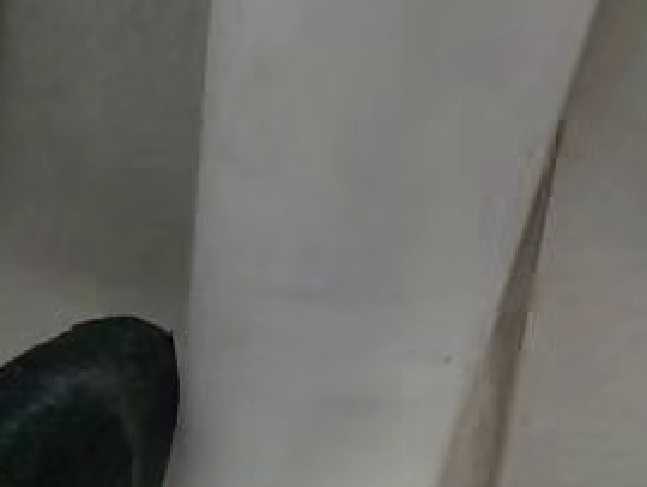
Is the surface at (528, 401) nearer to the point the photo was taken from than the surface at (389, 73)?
No.

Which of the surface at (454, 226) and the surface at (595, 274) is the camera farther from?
surface at (595, 274)

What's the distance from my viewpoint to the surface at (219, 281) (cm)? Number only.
9.4

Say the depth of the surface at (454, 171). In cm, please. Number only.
8.1

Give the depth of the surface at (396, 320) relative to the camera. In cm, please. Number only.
9.0

